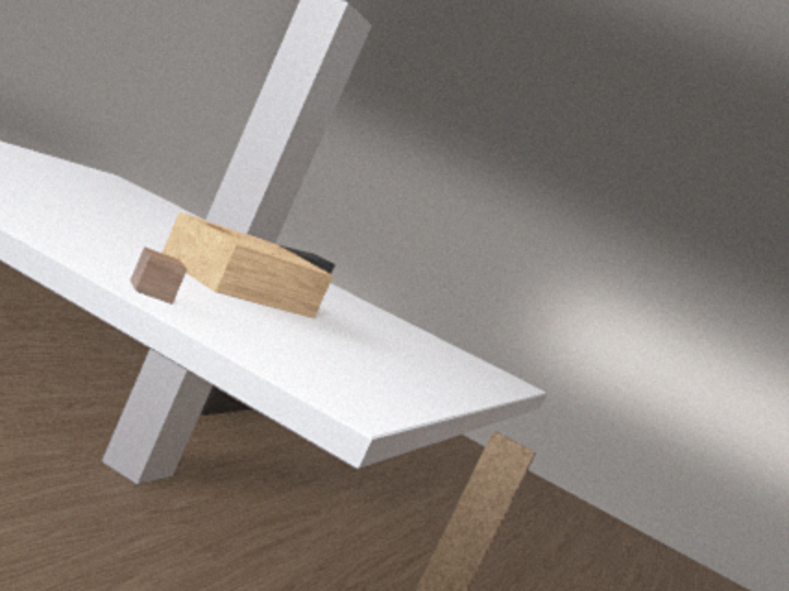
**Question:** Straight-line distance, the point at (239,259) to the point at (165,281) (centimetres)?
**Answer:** 19.4cm.

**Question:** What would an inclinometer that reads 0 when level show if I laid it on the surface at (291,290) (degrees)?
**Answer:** 90°.

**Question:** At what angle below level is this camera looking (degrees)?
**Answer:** 5°.

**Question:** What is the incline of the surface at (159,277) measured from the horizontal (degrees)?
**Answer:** 90°.

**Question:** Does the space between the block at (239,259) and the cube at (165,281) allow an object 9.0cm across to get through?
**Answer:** Yes.

